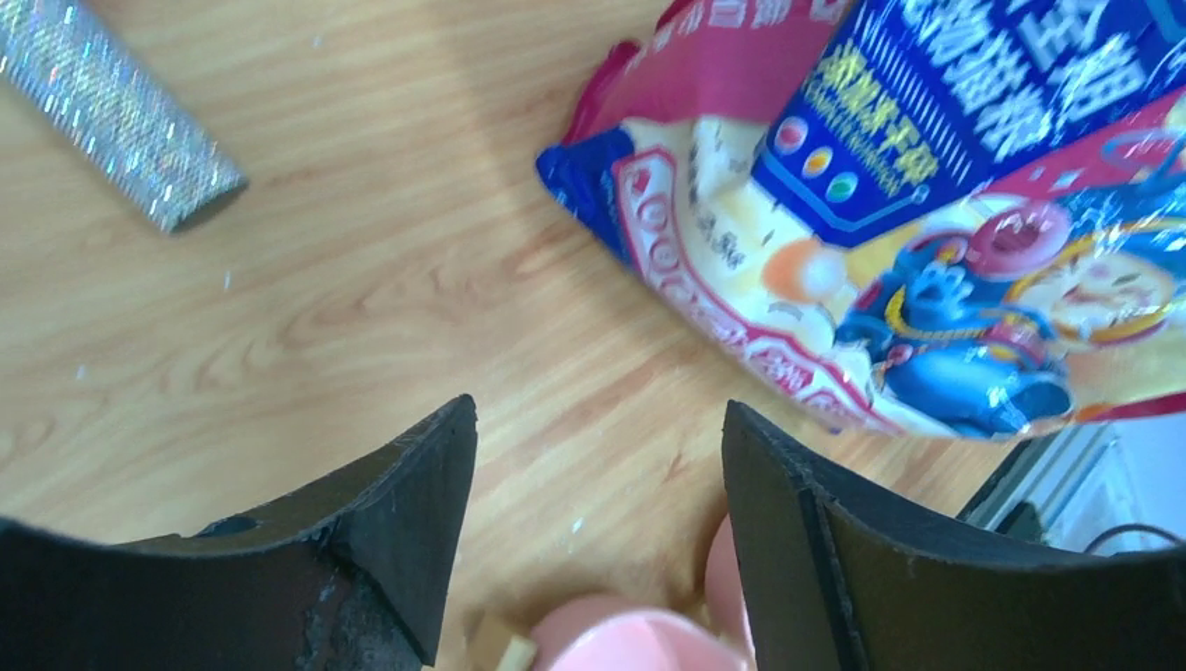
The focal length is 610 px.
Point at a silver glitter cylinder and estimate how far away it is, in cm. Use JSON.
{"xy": [67, 63], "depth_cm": 21.8}
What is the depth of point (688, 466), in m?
0.391
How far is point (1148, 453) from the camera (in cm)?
68.8
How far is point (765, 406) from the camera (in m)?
0.427
